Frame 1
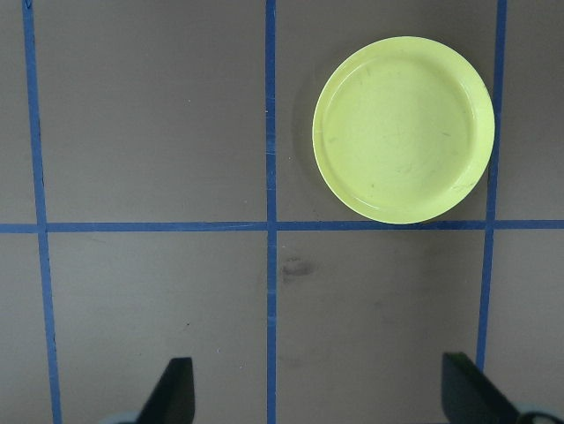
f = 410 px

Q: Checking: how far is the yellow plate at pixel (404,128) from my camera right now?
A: Looks like 42.6 centimetres.
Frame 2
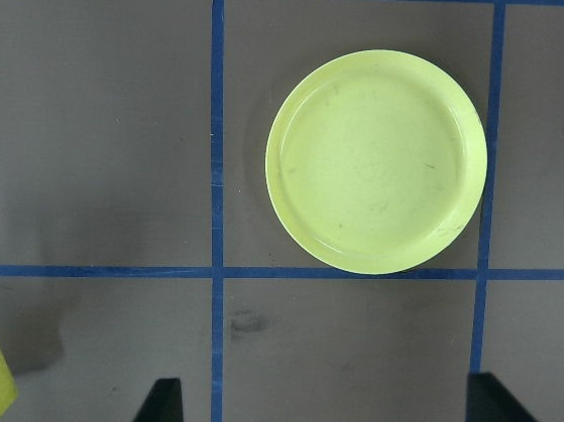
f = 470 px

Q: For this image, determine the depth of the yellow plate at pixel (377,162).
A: About 40.2 centimetres.
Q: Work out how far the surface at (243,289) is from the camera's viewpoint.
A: 41.7 centimetres or so.
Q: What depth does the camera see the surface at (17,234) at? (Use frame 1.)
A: The surface at (17,234) sits about 43.4 centimetres away.
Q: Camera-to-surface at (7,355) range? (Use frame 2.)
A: Maybe 41.9 centimetres.
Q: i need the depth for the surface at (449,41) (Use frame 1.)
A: 41.8 centimetres from the camera.
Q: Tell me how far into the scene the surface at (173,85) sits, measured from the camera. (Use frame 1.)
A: I'd estimate 41.7 centimetres.
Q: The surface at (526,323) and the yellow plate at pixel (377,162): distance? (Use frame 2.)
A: They're about 20.7 centimetres apart.
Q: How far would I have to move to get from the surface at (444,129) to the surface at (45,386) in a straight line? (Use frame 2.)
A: Somewhere around 42.2 centimetres.
